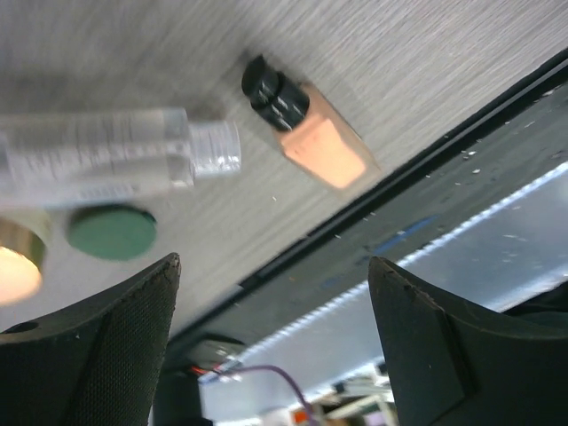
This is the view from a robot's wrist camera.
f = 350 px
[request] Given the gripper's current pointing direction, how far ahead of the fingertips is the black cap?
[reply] 6.1 centimetres
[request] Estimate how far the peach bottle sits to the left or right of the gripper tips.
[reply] right: 2.0 centimetres
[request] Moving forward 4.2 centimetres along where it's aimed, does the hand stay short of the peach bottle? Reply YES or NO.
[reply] YES
